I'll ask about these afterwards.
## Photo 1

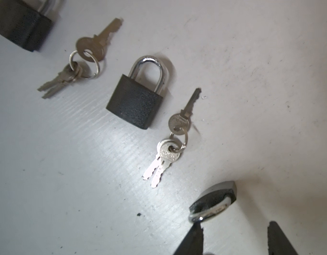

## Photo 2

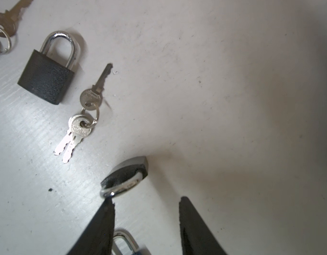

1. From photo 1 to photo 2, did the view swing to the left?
no
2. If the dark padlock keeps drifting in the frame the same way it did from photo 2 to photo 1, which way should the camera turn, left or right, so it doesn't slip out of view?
right
